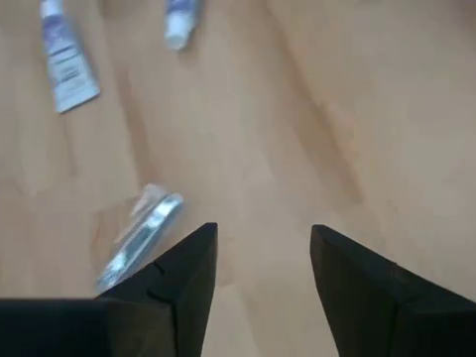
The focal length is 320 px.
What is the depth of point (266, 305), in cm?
19.3
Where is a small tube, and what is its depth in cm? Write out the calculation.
Location: (184, 25)
Edge pixels: (166, 24), (194, 25)
Size in pixels = √((194 − 166)² + (25 − 24)²) = 28 px
Real size ≈ 2.1 cm
Depth = focal length × real size ÷ size in pixels = 320 × 2.1 ÷ 28 = 24.0 cm
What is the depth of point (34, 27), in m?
0.301
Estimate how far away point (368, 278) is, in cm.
6.9
